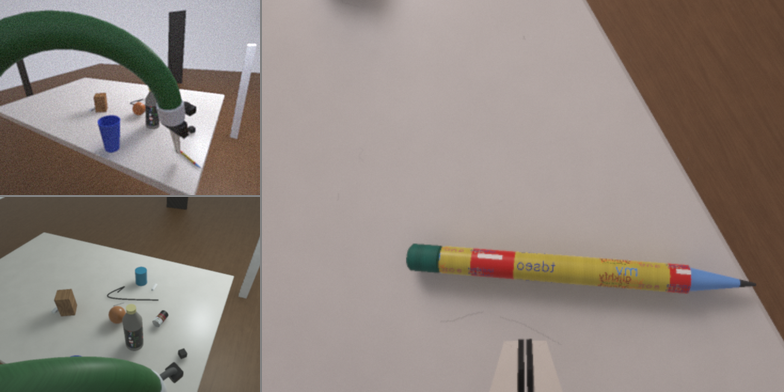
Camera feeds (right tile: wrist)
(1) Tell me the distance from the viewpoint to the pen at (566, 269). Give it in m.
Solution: roughly 0.146 m
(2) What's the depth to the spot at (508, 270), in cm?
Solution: roughly 14.8 cm
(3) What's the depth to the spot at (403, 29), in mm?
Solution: roughly 173 mm
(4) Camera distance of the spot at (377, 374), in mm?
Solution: roughly 155 mm
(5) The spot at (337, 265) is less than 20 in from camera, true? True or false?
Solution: true
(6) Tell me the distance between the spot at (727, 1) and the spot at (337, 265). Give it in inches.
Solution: roughly 41.5 in
